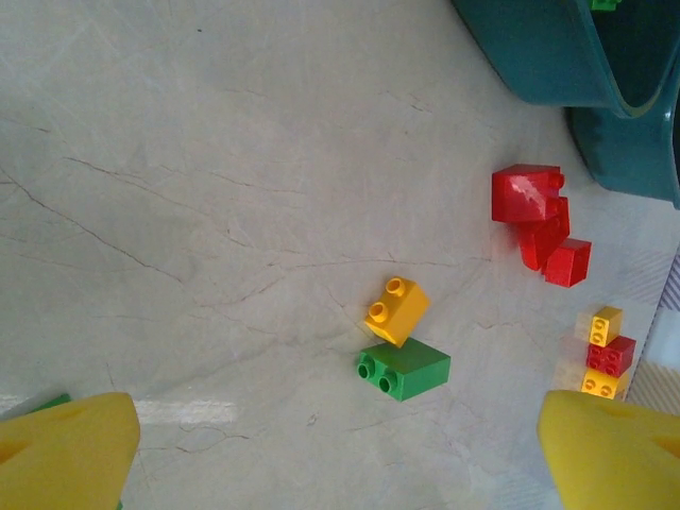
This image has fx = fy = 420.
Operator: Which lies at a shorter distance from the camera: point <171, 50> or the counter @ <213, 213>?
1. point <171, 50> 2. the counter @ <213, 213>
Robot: 1. point <171, 50>
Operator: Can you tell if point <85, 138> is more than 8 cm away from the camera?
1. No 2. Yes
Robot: 2. Yes
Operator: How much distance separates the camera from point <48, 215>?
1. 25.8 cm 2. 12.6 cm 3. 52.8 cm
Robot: 2. 12.6 cm
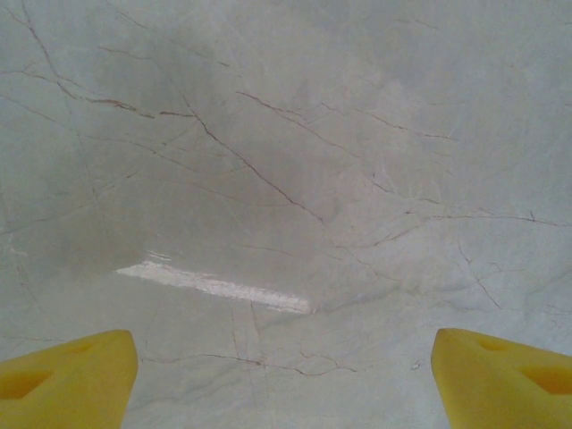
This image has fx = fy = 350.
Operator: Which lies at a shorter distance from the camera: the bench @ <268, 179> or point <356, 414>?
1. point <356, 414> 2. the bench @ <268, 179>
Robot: 2. the bench @ <268, 179>
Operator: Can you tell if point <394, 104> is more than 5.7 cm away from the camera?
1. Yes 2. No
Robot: 1. Yes
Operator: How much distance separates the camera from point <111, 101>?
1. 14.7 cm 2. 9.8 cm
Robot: 2. 9.8 cm
